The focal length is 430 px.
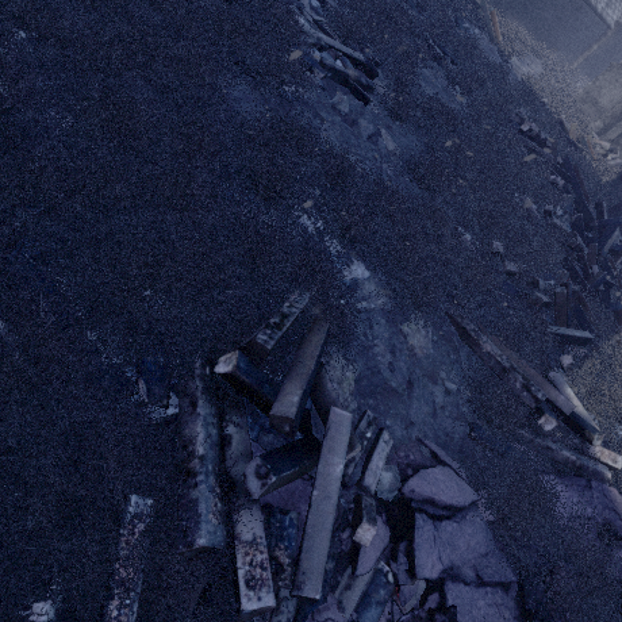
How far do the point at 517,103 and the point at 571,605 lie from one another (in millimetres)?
13920

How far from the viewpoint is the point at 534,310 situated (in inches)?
257

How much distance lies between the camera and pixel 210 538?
2.41 metres

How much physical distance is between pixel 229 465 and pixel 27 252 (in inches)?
81.0

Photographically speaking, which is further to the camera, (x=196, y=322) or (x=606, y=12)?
(x=606, y=12)

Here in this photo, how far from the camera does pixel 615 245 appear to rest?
1034 cm

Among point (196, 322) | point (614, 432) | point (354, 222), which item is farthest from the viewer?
point (614, 432)

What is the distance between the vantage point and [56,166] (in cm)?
337

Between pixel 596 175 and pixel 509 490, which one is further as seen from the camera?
pixel 596 175

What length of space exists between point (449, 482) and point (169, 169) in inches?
147

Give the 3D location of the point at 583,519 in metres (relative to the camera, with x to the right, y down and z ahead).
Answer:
(2.93, 2.24, 4.52)

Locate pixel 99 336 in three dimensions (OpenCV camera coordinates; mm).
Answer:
(-1344, 160, 2817)

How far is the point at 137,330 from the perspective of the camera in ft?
10.4

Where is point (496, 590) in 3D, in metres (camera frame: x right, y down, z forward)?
(1.62, 2.42, 3.68)

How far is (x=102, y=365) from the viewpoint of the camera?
2.73 meters

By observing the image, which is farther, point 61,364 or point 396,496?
point 396,496

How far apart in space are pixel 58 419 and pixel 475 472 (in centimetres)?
374

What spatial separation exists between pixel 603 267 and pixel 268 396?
913 centimetres

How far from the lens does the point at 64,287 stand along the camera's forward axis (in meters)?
2.88

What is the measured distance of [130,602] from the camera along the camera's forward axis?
221 cm

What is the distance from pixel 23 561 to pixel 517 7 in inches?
1014

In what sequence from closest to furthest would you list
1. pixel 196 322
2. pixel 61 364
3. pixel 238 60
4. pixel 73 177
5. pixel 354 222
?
1. pixel 61 364
2. pixel 196 322
3. pixel 73 177
4. pixel 354 222
5. pixel 238 60

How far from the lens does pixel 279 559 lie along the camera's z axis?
2.72m
